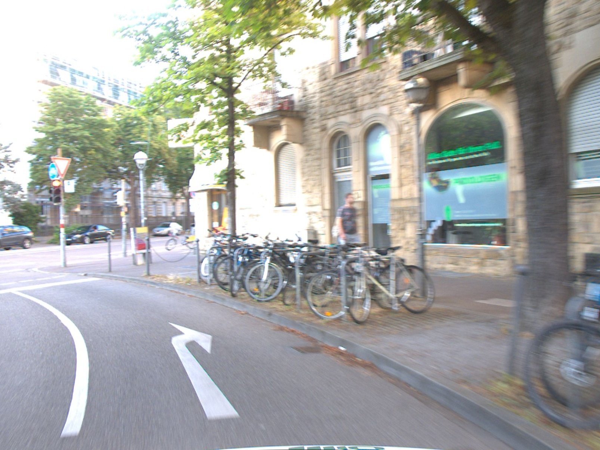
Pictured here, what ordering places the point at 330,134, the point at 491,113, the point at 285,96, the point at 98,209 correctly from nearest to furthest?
the point at 491,113 → the point at 330,134 → the point at 285,96 → the point at 98,209

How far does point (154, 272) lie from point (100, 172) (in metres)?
40.8

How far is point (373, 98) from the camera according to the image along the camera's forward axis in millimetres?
16458

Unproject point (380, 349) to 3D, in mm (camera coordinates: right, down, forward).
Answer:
(892, 1318, 6722)

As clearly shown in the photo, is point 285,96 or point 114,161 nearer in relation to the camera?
point 285,96

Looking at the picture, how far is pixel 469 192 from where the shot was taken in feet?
44.5

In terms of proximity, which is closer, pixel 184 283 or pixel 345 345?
pixel 345 345

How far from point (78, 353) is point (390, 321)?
4.06 metres

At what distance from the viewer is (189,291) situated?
13.4m

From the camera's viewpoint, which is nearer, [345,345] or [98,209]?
[345,345]

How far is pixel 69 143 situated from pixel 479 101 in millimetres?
44647

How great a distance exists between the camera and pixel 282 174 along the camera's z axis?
66.9 ft

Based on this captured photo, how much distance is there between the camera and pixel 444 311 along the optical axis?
883 cm

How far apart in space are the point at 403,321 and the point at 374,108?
9.13 metres

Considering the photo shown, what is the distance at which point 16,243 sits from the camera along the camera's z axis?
39460mm

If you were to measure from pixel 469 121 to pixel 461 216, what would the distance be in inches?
102

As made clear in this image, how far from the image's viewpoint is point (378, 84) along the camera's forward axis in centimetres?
1629

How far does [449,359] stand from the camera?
6.21m

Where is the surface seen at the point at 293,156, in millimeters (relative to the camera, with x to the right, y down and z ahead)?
(-200, -2147, 19949)

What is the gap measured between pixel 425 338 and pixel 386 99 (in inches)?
391

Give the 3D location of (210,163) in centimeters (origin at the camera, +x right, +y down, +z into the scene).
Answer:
(-275, -181, 1867)

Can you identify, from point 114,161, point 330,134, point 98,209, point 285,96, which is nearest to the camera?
point 330,134

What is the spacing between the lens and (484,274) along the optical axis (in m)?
13.0
